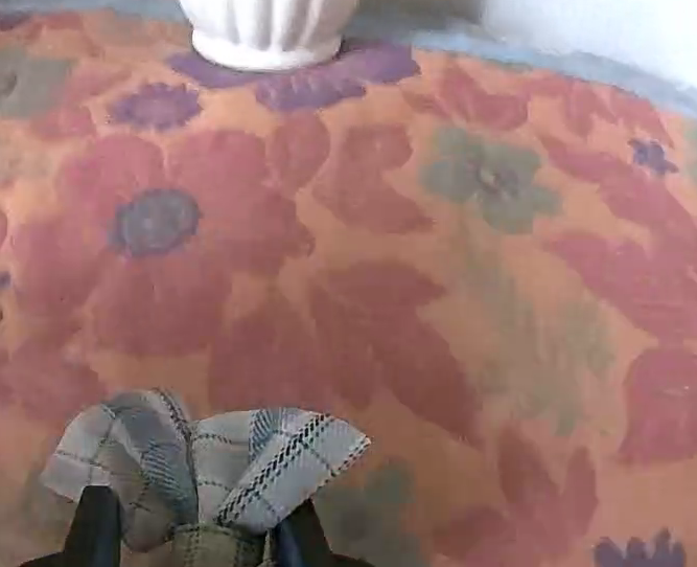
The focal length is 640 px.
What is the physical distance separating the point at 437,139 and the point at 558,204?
5.6cm

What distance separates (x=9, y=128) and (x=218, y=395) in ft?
0.533

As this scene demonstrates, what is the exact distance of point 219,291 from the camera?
187 mm

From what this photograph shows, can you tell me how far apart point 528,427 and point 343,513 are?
5.8cm

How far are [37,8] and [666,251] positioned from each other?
34.9 centimetres

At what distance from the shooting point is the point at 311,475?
11.2cm

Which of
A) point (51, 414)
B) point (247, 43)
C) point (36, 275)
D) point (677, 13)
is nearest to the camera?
point (51, 414)

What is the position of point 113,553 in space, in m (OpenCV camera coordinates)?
(-0.035, 0.042, 0.088)

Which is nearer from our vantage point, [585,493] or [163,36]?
[585,493]

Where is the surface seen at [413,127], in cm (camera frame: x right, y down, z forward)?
(2.9, -6.5, 26.7)

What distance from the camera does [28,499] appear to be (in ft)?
0.431

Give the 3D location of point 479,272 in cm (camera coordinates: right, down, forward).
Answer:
(4.3, -0.4, 20.9)

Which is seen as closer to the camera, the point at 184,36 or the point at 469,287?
the point at 469,287

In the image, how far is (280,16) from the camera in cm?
26.6

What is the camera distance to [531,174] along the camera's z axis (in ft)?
0.839

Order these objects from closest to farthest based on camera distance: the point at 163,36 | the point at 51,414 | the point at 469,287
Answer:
the point at 51,414 < the point at 469,287 < the point at 163,36

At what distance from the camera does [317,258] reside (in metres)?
0.203

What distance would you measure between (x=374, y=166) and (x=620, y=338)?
10.9 centimetres

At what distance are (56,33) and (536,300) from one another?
0.272 m

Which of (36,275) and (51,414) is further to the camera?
(36,275)

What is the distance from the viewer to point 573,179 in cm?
25.8

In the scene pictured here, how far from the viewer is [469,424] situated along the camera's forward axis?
168 millimetres

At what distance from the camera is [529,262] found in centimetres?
21.7
